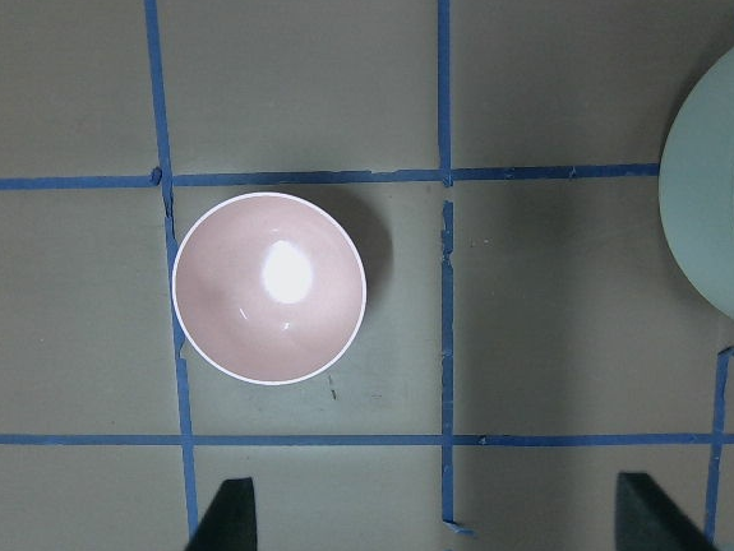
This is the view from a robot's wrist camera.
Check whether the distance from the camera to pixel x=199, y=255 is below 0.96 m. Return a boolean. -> true
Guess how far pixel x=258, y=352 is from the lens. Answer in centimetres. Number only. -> 49.3
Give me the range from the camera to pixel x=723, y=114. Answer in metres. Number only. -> 0.387
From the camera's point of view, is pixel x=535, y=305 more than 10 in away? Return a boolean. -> true
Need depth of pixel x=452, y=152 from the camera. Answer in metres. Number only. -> 0.493
